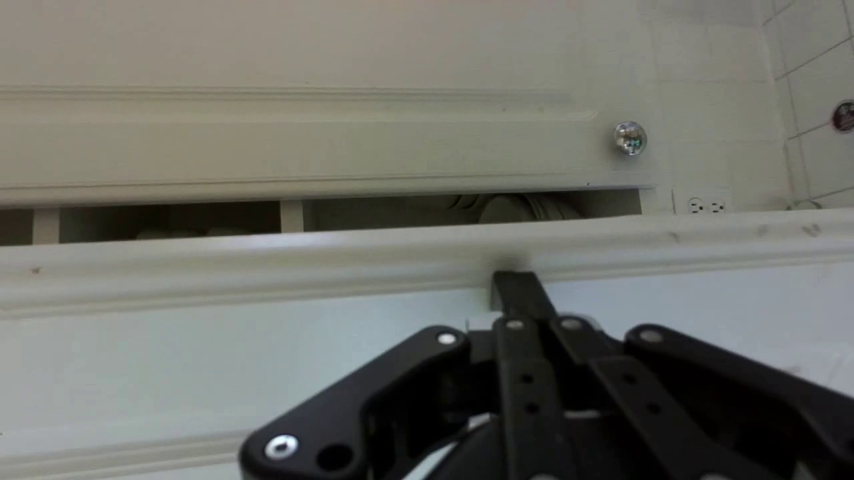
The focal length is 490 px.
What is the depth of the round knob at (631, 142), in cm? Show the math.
Real span ≈ 3.2 cm
Endpoints: (626, 121), (634, 155)
Span in the image = sqrt((634 - 626)^2 + (155 - 121)^2) = 35 px
Depth = focal length * real span / span in the image = 490 * 3.2 / 35 = 44.8 cm
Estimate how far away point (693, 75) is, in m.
0.858
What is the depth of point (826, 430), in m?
0.090
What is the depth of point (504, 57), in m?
0.435
